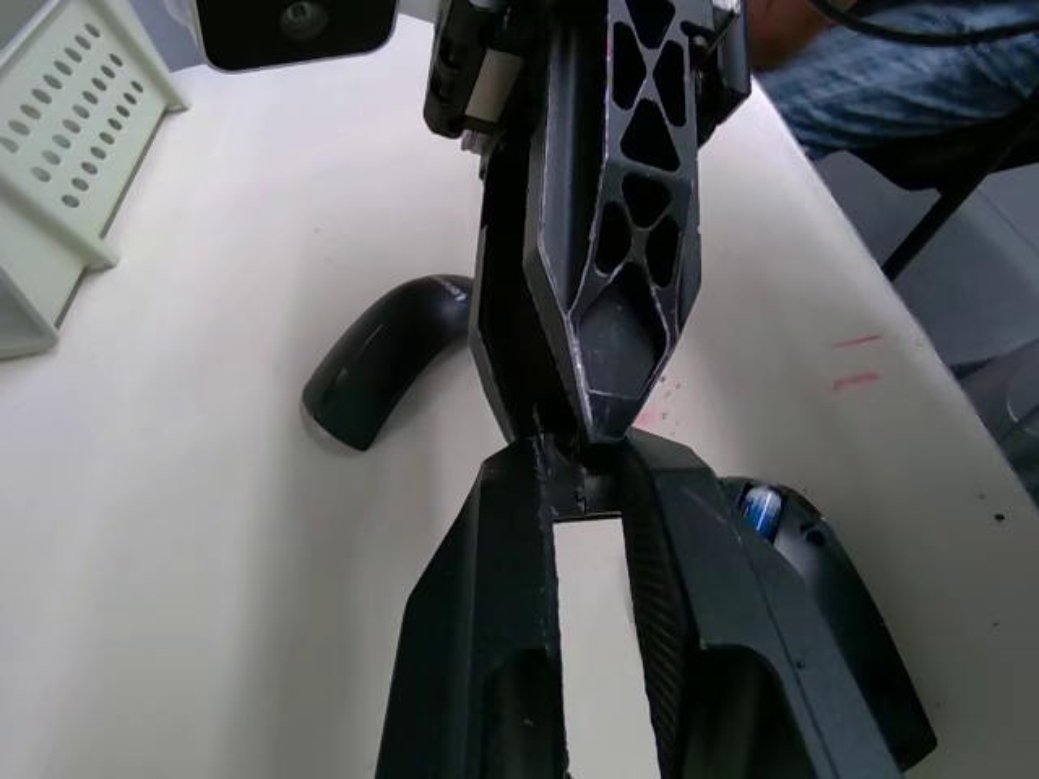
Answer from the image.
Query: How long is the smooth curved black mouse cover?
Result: Approx. 96 millimetres
